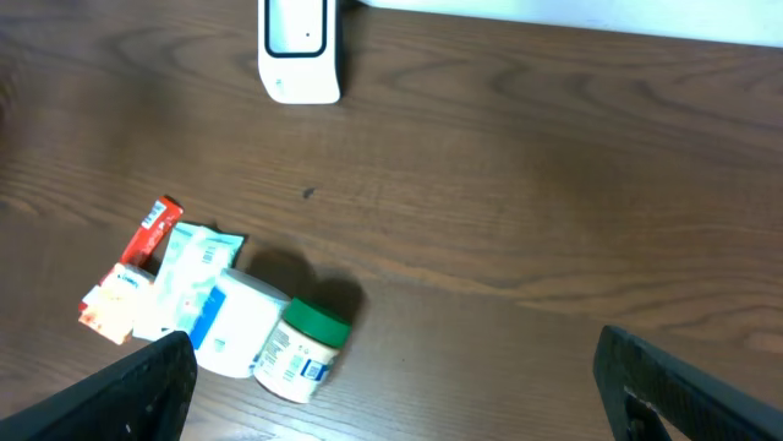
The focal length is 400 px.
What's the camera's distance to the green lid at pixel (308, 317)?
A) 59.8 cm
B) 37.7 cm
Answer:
B
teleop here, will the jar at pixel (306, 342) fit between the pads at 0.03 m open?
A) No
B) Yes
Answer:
A
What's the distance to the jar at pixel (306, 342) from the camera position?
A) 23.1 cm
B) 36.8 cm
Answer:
B
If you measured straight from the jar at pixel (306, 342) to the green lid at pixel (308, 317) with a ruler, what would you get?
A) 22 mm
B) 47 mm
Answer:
A
